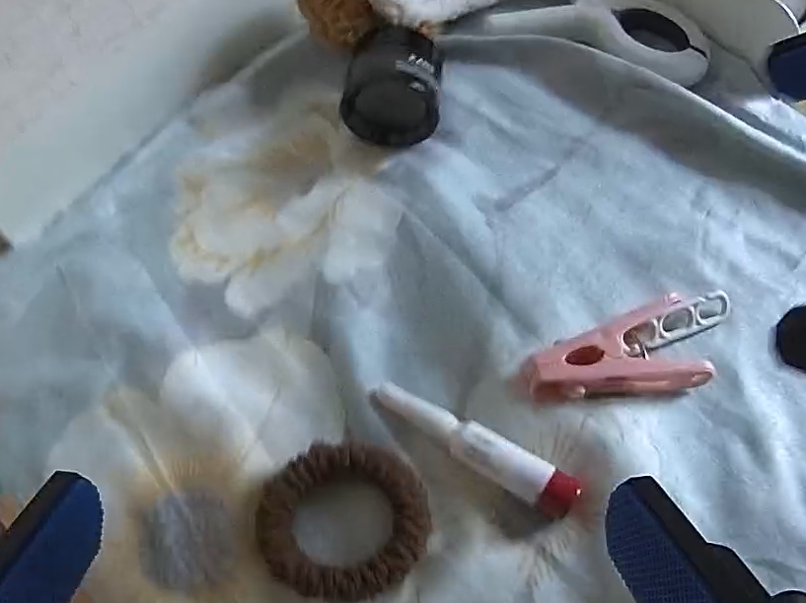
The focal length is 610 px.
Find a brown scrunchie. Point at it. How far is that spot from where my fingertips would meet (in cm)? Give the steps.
Where the fingertips would meet: at (356, 492), depth ≈ 13.1 cm
Brown scrunchie: at (281, 528), depth ≈ 18.1 cm
Forward = object depth - fingertip depth = 18.1 - 13.1 = 5.0 cm
Right of the fingertips ≈ -2.3 cm
Down from the fingertips ≈ 2.6 cm
Total distance = √(forward² + right² + down²) = √(5.0² + (-2.3)² + 2.6²) = 6.1 cm
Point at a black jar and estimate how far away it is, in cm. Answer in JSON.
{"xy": [393, 85], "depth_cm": 22.2}
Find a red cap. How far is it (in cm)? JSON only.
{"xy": [559, 495], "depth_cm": 17.2}
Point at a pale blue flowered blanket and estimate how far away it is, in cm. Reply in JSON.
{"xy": [703, 178], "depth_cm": 22.0}
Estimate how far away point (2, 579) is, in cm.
7.3
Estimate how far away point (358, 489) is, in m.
0.187
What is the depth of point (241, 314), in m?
0.229
